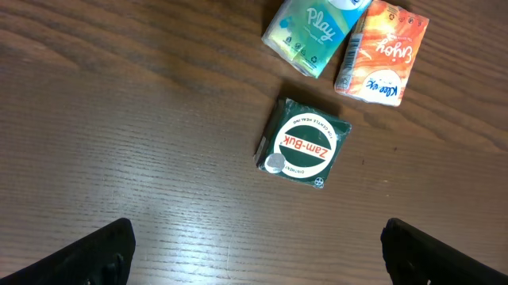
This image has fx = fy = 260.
Which one, the orange pack at pixel 386,36 or the green pack at pixel 305,134, is closer to the gripper's fingertips?
The green pack.
How should the orange pack at pixel 386,36 be displaced, using the camera's left/right, up/down and forward/back directions, so that it sits where the teal Play tissue pack at pixel 313,23 is? Give it in inches.
2.5 inches to the left; 0.0 inches up; 0.8 inches back.
